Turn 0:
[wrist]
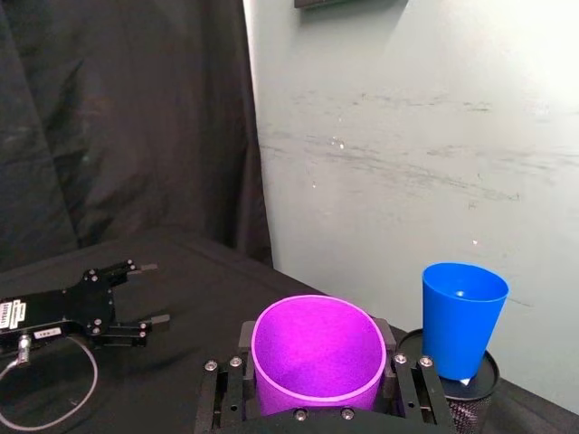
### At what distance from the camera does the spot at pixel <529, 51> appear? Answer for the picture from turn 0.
The estimated depth of the spot at pixel <529, 51> from the camera is 520 mm.

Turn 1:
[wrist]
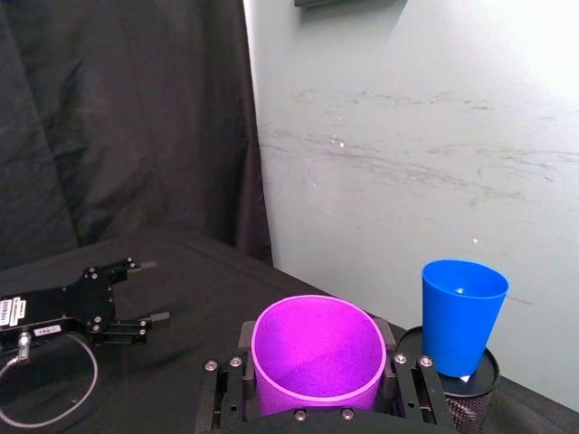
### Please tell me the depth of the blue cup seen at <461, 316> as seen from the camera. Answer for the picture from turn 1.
The distance from the camera to the blue cup seen at <461, 316> is 262 mm.

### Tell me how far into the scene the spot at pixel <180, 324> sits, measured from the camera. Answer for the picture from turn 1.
The camera is separated from the spot at pixel <180, 324> by 509 mm.

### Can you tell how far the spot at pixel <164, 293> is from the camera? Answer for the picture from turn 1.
The range from the camera to the spot at pixel <164, 293> is 583 mm.

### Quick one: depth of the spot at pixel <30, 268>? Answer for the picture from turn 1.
The spot at pixel <30, 268> appears at a camera distance of 671 mm.

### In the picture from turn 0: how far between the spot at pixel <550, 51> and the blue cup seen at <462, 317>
The actual distance between the spot at pixel <550, 51> and the blue cup seen at <462, 317> is close to 463 mm.

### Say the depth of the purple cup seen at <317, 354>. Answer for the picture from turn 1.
The camera is separated from the purple cup seen at <317, 354> by 166 mm.

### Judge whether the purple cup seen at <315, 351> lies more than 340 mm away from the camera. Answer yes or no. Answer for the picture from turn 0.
No.

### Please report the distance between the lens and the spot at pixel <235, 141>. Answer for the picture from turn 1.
Measured from the camera, the spot at pixel <235, 141> is 949 mm away.

